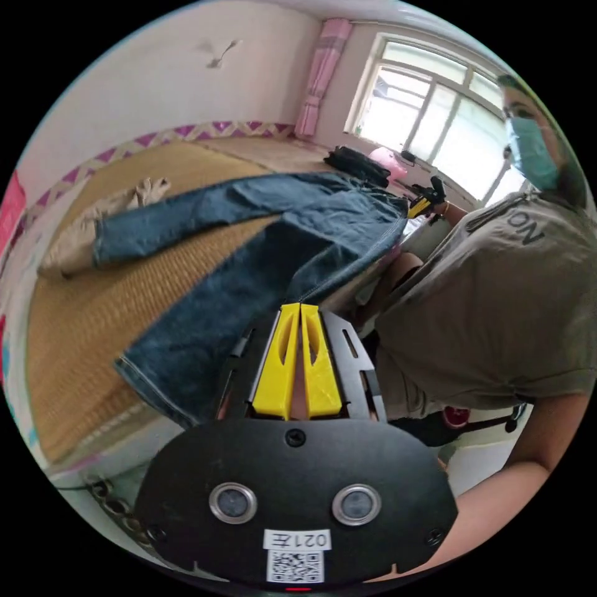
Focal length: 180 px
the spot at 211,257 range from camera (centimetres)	37.4
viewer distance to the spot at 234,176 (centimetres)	68.2
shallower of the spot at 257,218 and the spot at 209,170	spot at 257,218
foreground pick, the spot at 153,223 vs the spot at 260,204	spot at 153,223
